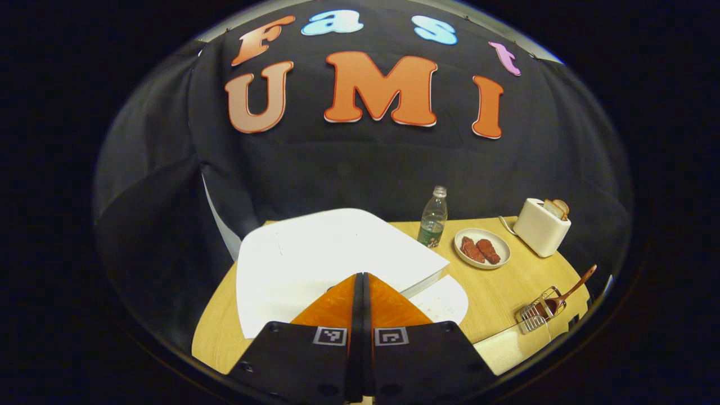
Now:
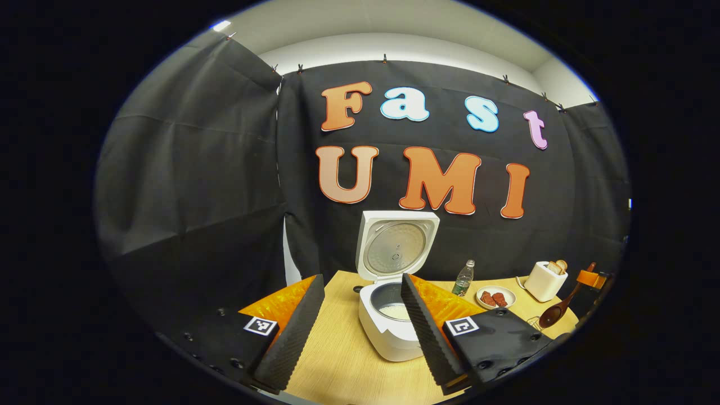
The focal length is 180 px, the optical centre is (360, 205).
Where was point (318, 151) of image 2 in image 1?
[227, 85]
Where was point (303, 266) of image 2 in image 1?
[234, 222]
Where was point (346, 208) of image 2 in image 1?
[265, 140]
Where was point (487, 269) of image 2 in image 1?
[464, 204]
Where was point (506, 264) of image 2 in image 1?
[488, 197]
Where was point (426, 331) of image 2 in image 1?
on the gripper
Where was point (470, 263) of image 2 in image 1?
[439, 192]
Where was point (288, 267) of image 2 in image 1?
[222, 229]
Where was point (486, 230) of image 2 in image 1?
[456, 150]
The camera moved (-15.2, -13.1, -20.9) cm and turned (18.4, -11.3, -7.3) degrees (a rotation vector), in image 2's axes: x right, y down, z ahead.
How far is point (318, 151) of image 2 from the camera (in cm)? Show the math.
Match in image 1: (227, 85)
Lens distortion: too large to triangulate
Estimated depth ≈ 88.0 cm
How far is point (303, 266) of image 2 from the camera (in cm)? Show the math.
Match in image 1: (234, 222)
Lens distortion: too large to triangulate
Estimated depth ≈ 105.0 cm
